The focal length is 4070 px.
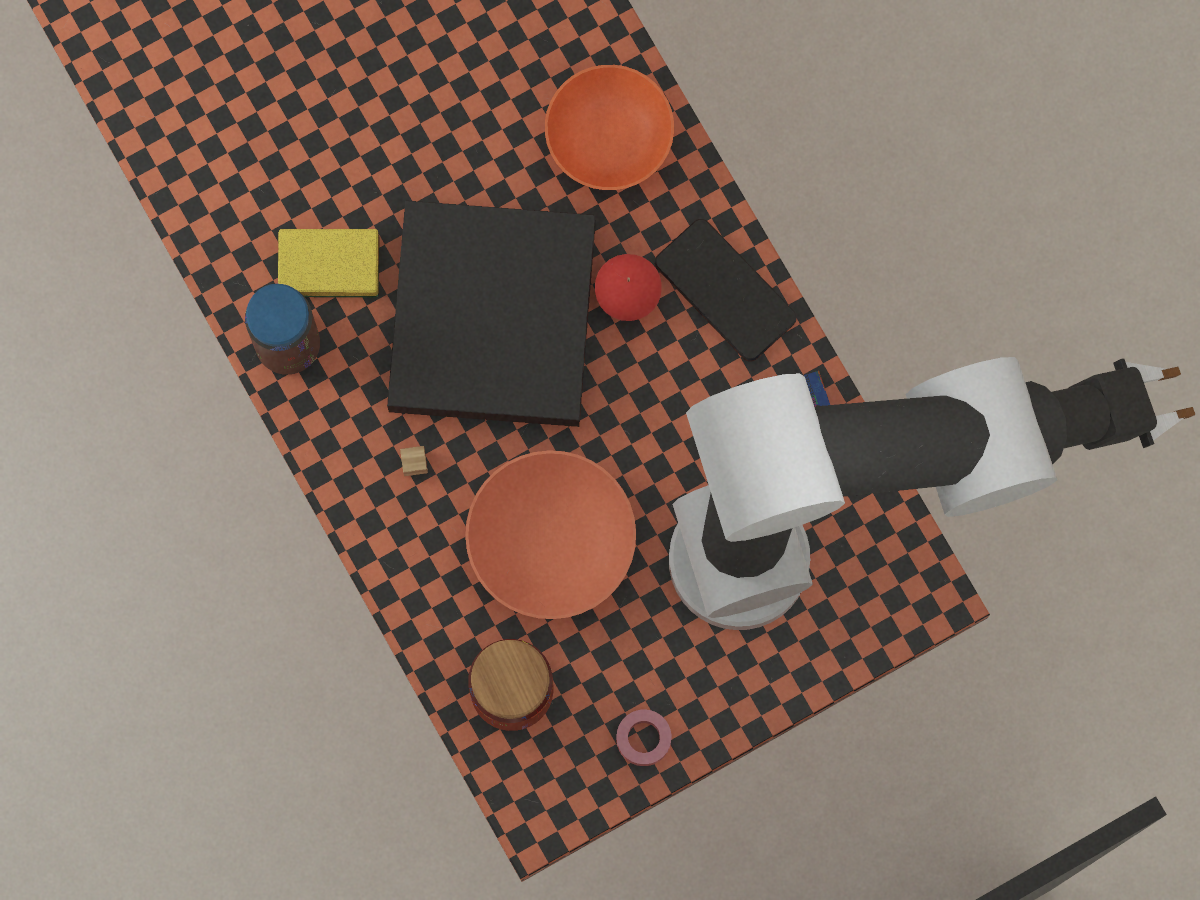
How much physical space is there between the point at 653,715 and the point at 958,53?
123.1 cm

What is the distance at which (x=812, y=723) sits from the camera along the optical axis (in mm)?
4804

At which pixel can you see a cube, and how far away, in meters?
(413, 461), 4.090 meters

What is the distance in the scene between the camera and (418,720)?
189.11 inches

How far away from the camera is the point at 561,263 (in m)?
4.114

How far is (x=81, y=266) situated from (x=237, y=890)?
0.775 metres

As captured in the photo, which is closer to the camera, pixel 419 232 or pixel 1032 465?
pixel 1032 465

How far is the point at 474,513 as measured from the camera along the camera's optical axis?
4.065 metres

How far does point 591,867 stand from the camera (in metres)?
4.773

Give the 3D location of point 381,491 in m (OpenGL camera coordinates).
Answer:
(-0.220, -0.042, -4.109)

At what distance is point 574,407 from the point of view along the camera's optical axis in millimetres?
4087

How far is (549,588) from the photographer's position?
13.402ft

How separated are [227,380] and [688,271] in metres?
0.914

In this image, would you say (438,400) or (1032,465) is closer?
(1032,465)

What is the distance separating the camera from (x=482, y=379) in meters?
4.092

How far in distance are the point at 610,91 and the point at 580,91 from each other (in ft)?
0.104

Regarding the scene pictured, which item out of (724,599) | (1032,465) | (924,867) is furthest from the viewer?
(924,867)

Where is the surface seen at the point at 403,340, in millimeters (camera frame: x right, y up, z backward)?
(-198, 110, -4099)
